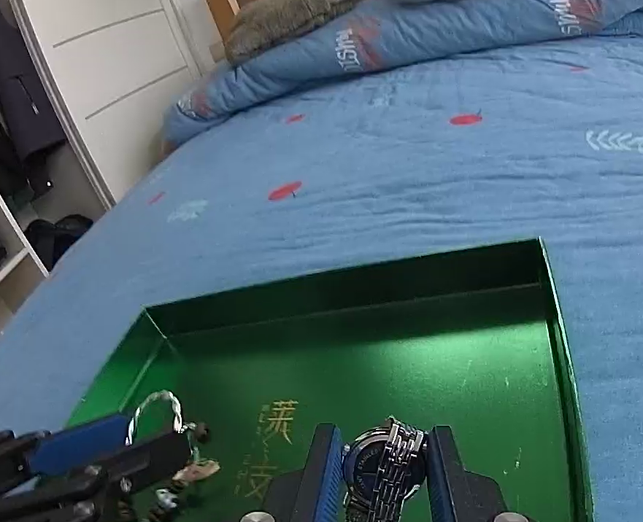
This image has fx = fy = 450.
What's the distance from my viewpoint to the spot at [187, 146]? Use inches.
I'd say 46.8 in.
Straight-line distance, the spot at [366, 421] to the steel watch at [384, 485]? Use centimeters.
That's roughly 10.4 cm.
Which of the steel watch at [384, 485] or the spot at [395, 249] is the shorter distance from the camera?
The steel watch at [384, 485] is closest.
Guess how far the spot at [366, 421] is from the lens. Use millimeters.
I'd estimate 210 mm.
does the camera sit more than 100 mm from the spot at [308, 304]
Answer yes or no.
yes
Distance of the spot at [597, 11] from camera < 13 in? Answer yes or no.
no
